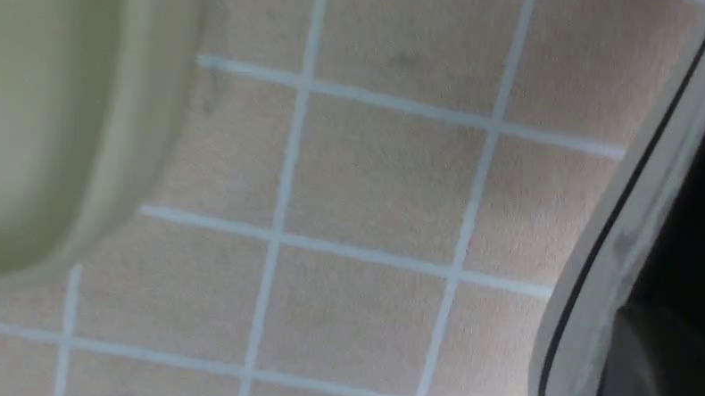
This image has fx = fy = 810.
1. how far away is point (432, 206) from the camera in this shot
8.6 in
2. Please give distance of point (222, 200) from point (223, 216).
0.2 in
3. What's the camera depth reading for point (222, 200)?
8.5 in
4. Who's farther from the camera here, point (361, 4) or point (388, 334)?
Point (388, 334)
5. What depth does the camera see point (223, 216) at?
8.5 in
